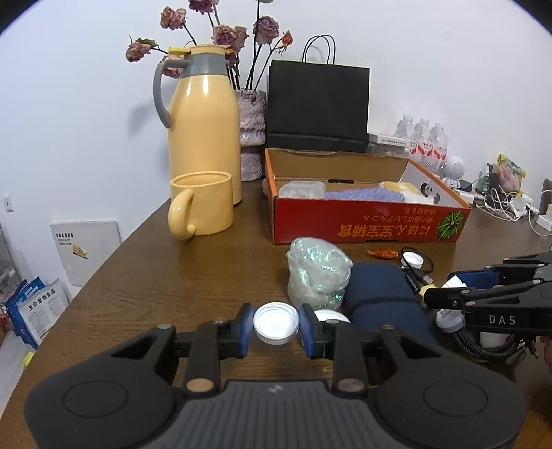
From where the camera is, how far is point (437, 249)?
345 millimetres

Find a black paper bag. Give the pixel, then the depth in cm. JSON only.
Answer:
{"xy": [317, 104], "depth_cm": 55.5}

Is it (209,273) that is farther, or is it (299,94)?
(299,94)

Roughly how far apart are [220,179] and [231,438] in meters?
0.398

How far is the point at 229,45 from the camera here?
1.329 ft

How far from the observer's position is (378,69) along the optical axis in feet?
1.905

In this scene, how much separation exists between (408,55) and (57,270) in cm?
170.5

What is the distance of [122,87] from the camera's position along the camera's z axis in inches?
23.28

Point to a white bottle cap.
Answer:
(276, 323)

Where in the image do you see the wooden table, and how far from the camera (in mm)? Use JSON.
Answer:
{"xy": [173, 276], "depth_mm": 275}

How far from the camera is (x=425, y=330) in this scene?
17.2 centimetres

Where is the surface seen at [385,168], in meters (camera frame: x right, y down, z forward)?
(0.243, -0.180, 0.515)

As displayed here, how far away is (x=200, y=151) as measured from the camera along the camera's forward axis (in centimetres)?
40.0

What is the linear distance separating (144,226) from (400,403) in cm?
43.3

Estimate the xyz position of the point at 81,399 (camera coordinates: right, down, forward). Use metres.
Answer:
(-0.050, 0.038, 0.042)

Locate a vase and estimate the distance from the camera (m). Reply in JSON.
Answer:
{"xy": [252, 131], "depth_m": 0.582}

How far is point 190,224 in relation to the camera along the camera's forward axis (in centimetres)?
35.2

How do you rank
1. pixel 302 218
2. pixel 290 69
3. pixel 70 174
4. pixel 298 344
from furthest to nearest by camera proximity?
pixel 70 174
pixel 290 69
pixel 302 218
pixel 298 344

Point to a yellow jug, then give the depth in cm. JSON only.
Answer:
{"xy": [204, 128], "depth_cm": 38.2}

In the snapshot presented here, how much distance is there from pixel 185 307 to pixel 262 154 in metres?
0.503

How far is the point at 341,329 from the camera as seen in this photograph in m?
0.097

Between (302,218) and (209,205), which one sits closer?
(302,218)
